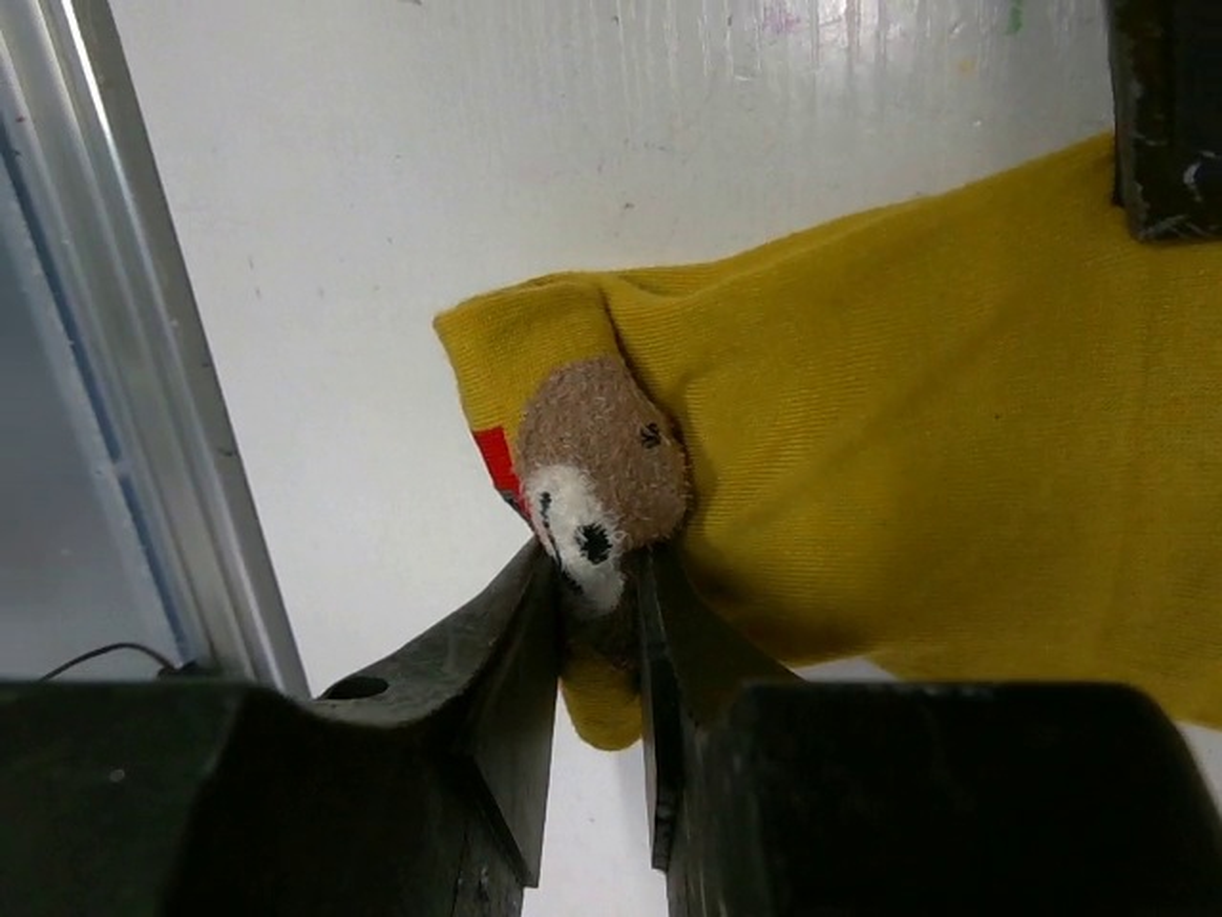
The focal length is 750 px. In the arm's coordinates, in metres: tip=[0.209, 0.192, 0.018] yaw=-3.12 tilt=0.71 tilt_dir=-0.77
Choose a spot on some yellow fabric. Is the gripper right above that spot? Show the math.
Yellow fabric: at (944, 402)
Spot straight below the gripper: (629, 525)
Offset right in the picture ≈ 0.058 m
Offset up in the picture ≈ 0.040 m
Picture right, in the arm's axes = (cos(yaw), sin(yaw)) = (cos(-3.12), sin(-3.12)) = (-1.000, -0.022)
Picture up, in the arm's axes = (-sin(yaw), cos(yaw)) = (0.022, -1.000)
Move = offset right × picture right + offset up × picture up = 0.058 × (-1.000, -0.022) + 0.040 × (0.022, -1.000) = (-0.057, -0.041) m
New position = tip + move = (0.209, 0.192) + (-0.057, -0.041) = (0.152, 0.151) m
Distance to move = √((-0.057)² + (-0.041)²) = 0.070 m
Lined up (within 0.02 m)? 0.070 ≥ 0.02, so no
